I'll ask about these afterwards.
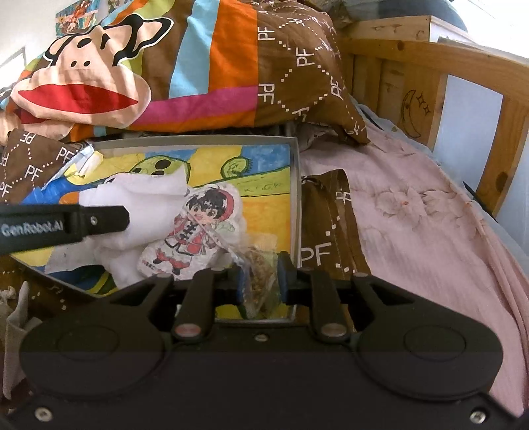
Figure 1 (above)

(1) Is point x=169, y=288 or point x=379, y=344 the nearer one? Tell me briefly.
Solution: Point x=379, y=344, by the look of it.
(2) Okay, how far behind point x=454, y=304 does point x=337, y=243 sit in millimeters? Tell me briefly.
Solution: 75 millimeters, approximately.
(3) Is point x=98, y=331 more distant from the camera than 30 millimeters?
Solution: yes
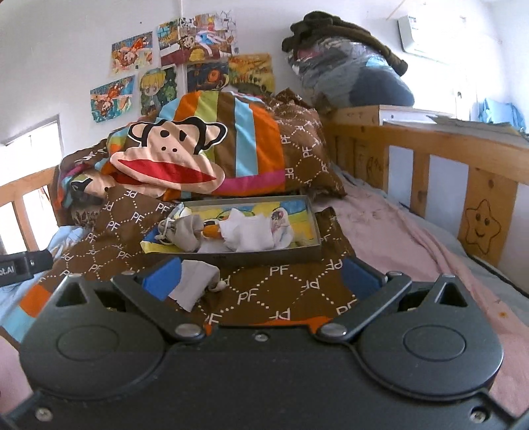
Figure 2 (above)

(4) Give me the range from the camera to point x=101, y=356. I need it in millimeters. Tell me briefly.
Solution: Point x=101, y=356 sits about 37 millimeters away.
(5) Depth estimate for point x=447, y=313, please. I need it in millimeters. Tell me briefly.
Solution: Somewhere near 50 millimeters.
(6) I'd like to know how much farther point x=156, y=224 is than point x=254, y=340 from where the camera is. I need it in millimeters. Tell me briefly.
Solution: Roughly 571 millimeters.
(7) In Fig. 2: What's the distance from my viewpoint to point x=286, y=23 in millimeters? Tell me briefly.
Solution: Around 1293 millimeters.
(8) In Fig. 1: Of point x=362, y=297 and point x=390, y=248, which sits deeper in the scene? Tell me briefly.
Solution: Point x=390, y=248 is further away.
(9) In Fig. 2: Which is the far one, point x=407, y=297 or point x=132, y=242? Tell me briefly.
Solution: The more distant is point x=132, y=242.
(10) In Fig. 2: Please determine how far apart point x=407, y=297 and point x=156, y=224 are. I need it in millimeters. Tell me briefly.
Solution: They're about 657 millimeters apart.
